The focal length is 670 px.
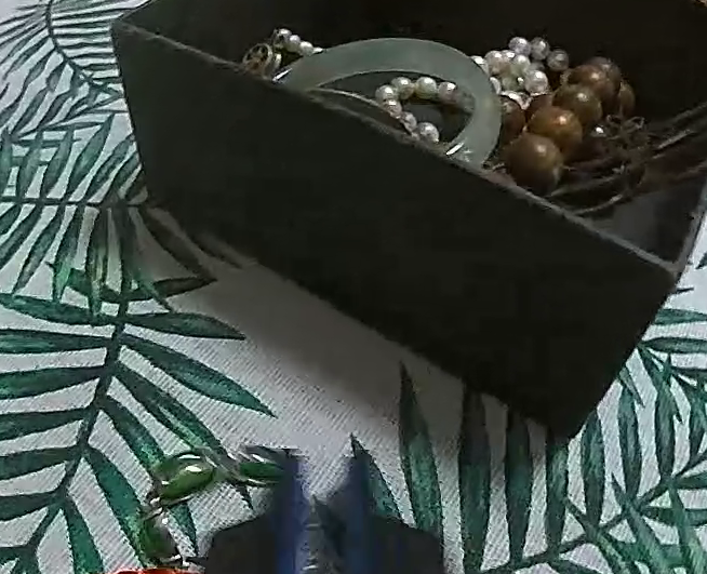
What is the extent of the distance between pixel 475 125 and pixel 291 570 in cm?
11.1

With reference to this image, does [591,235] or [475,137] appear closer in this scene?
[591,235]

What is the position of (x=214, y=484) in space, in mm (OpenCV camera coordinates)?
(-28, 40, 128)

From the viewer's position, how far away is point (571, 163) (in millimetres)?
154

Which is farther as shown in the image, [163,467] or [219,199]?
[219,199]

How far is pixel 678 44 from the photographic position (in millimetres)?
178

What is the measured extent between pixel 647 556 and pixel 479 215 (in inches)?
3.13

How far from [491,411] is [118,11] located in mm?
222

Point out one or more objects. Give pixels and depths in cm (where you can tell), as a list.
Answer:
- green stone necklace (209, 479)
- jade bangle (382, 84)
- black box (436, 230): 11.9 cm

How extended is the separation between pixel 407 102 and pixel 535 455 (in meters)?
0.108

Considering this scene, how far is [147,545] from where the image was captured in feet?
0.389

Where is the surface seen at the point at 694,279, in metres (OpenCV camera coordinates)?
(0.097, -0.003, 0.172)

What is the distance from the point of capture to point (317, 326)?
15.5 centimetres

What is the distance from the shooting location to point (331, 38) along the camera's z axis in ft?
0.688

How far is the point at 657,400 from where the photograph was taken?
5.75 inches

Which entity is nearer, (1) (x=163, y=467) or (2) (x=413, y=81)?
(1) (x=163, y=467)

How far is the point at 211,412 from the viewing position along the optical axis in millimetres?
139

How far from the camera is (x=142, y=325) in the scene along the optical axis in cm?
15.2
